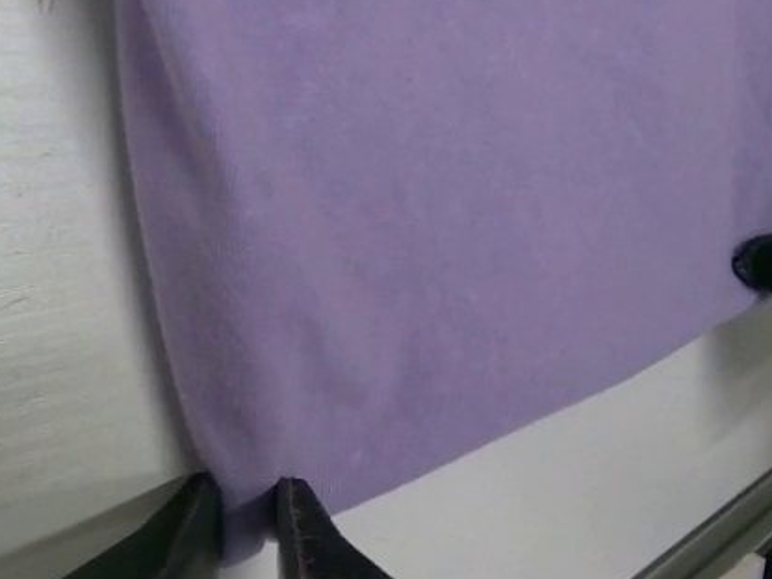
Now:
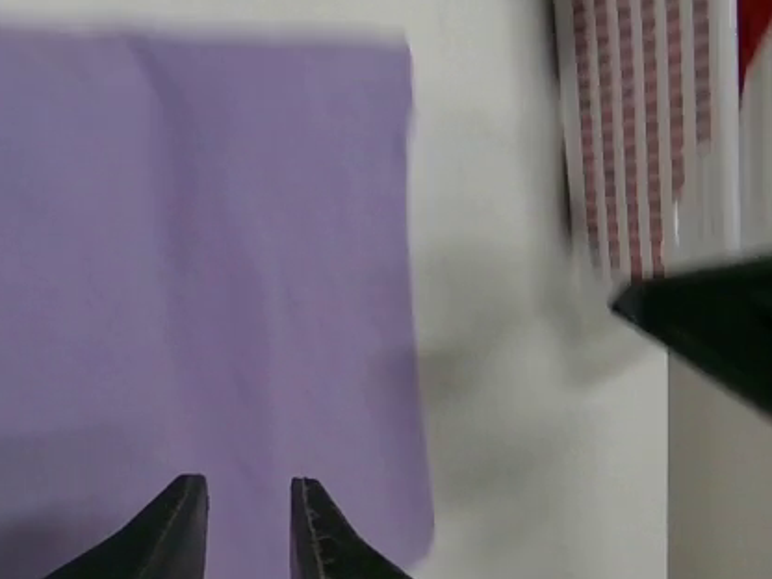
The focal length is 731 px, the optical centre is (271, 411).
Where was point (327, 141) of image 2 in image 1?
out of view
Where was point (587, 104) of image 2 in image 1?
out of view
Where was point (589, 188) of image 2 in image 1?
out of view
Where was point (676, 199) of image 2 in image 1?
out of view
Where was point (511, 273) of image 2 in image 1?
out of view
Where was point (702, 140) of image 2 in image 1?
out of view
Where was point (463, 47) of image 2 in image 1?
out of view
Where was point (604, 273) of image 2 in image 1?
out of view
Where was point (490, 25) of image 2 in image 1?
out of view
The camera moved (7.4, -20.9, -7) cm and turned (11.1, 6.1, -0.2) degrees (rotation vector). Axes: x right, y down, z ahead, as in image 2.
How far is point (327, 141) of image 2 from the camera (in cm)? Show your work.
Same point in image 1: out of view, so can't triangulate
Depth by eye ≈ 30.2 cm
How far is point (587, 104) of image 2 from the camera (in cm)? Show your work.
Same point in image 1: out of view, so can't triangulate
Depth by eye ≈ 41.2 cm
